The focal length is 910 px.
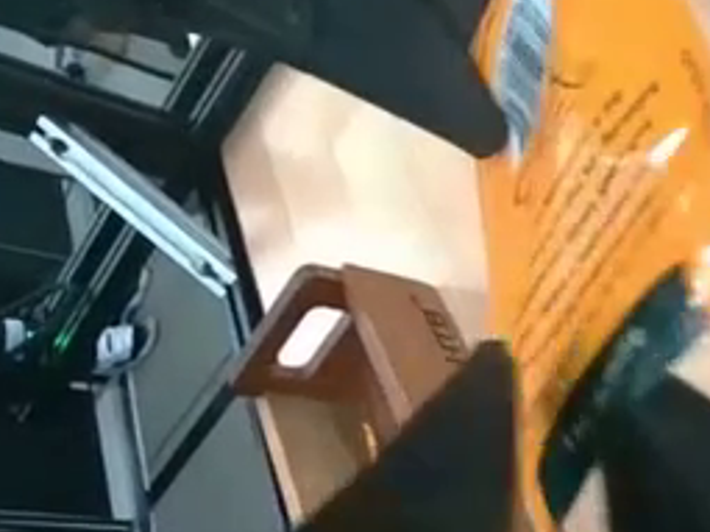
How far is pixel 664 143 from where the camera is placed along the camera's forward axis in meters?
0.093

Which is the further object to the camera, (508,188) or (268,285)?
(268,285)

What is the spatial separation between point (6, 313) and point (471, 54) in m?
0.663

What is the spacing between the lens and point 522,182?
12.7 cm

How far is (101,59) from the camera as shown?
594 millimetres

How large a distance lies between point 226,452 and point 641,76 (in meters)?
2.192

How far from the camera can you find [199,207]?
1.988ft

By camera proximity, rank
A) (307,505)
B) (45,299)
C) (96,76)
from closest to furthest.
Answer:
(307,505)
(96,76)
(45,299)

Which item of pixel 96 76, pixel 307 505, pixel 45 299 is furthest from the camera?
pixel 45 299

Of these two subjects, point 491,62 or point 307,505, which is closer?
point 491,62

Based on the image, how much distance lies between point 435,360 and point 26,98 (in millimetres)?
332

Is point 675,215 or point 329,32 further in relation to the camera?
point 329,32

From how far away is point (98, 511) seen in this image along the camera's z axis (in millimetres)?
2476

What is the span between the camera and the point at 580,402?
0.103 meters

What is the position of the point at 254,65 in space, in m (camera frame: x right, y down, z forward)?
(-0.061, -0.127, 0.580)

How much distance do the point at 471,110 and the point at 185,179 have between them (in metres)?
0.487

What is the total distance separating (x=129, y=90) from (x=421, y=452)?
56.2 cm

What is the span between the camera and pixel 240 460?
7.029ft

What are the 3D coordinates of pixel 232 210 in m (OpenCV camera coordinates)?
(-0.074, -0.035, 0.582)

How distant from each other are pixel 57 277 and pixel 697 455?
71.7cm

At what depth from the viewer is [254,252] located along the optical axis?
54.5 cm

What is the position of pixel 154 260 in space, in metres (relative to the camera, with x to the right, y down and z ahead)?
(-0.135, -0.004, 0.650)

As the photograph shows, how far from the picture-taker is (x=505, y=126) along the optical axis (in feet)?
0.453
